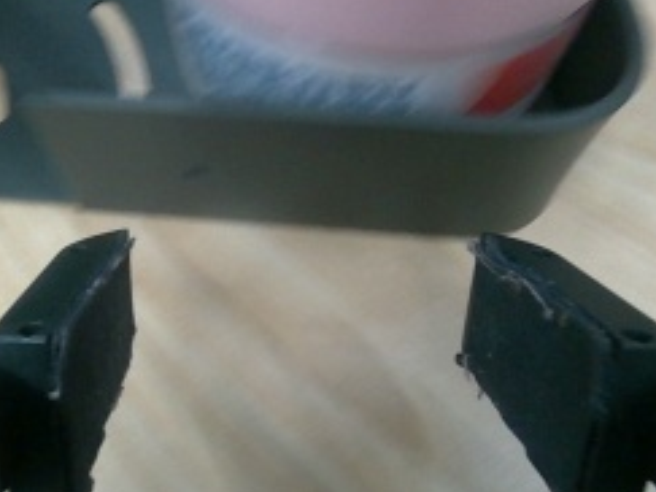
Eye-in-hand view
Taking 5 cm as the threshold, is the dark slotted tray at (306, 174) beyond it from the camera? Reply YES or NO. YES
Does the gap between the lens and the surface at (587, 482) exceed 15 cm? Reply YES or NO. NO
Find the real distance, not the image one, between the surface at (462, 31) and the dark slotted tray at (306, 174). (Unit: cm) Approx. 4.3 cm
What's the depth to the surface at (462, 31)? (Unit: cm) Approx. 9.9 cm
